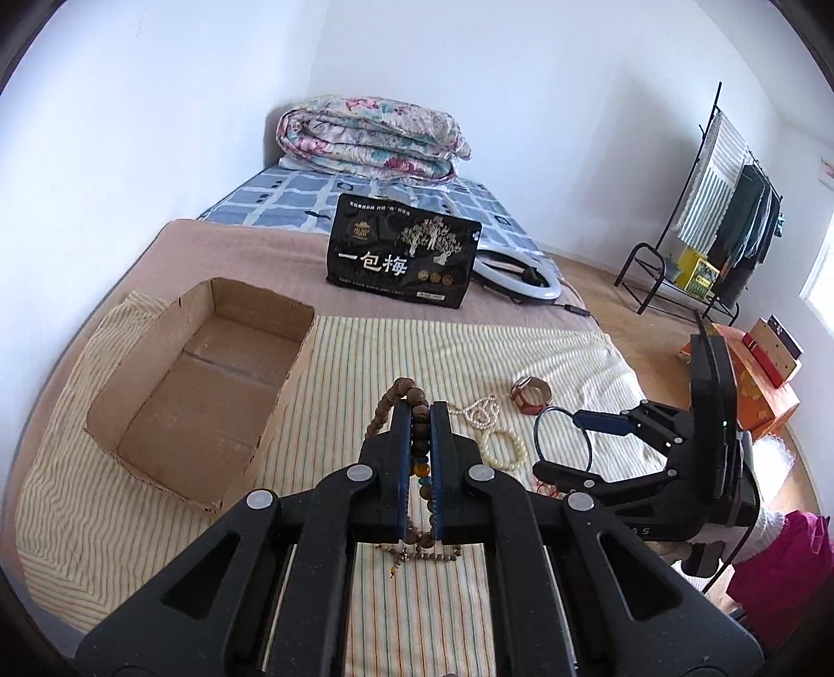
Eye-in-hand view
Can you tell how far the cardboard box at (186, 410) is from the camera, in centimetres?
26.9 cm
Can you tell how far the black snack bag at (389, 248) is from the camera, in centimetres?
50.1 cm
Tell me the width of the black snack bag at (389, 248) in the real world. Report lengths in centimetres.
14.9 cm
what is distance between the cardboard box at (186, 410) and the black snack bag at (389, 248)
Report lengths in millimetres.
374 mm
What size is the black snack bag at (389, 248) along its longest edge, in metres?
0.234 m
